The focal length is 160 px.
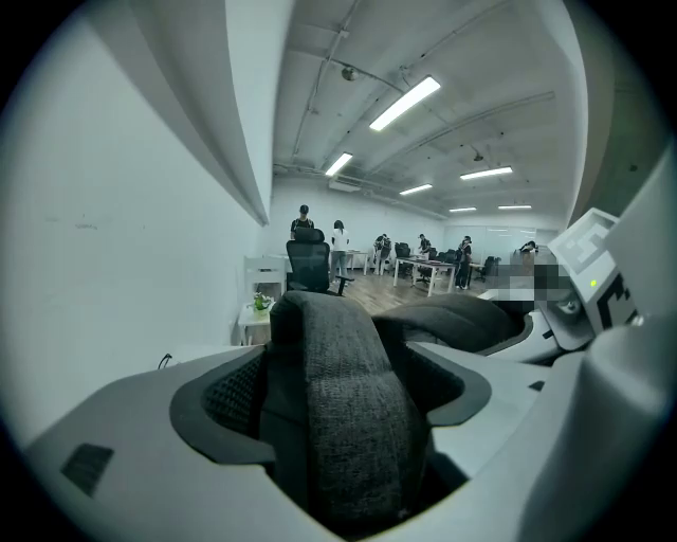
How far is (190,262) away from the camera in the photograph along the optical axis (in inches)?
20.94

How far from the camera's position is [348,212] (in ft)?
18.956

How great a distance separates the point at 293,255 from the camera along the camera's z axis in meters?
1.718

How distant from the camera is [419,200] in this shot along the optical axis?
237.56 inches

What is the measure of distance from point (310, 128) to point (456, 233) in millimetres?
6909

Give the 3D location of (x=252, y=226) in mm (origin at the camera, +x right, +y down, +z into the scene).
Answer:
(-1409, -720, 2389)

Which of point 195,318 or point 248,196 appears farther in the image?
point 248,196

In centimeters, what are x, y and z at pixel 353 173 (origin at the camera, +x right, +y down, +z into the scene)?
(50.0, -317.2, 476.2)

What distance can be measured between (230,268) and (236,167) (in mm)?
774

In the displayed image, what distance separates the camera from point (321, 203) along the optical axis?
547.2 centimetres

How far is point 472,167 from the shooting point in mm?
3458

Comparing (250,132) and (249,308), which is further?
(249,308)

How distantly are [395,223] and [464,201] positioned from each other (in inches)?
137.76

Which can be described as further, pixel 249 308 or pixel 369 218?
pixel 369 218

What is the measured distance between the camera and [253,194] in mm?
1544

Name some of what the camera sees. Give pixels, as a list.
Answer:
- padded grey woven shoulder strap (329, 340)

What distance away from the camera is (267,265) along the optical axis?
1529 mm

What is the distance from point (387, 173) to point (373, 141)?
6.242ft
